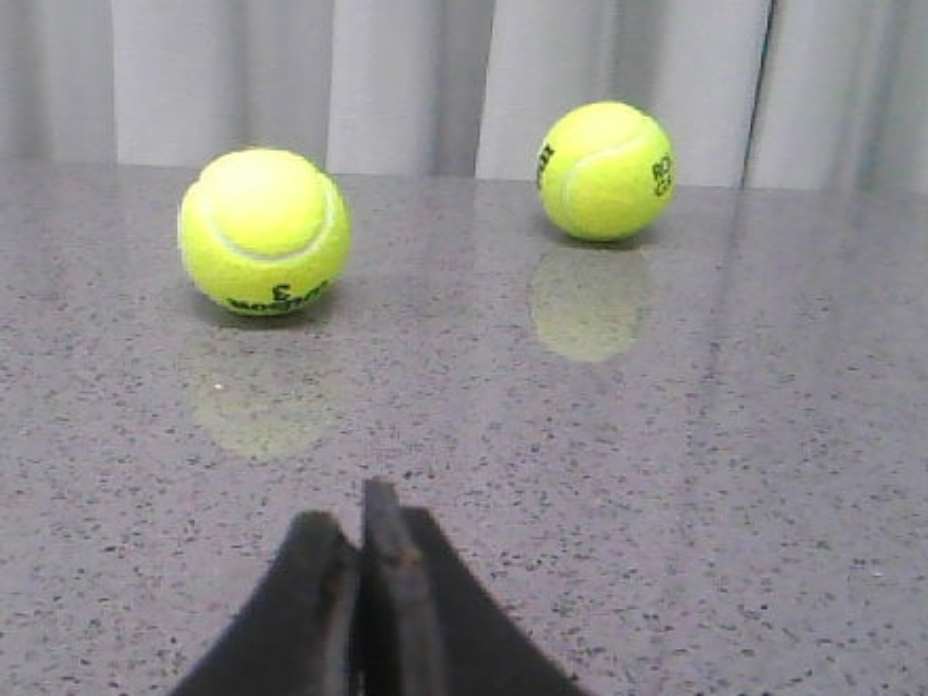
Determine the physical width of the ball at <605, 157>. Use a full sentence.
A grasp on the ball at <605, 157> requires a jaw opening of about 6.2 cm.
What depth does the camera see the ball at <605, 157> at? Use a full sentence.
The distance from the camera to the ball at <605, 157> is 47.4 cm.
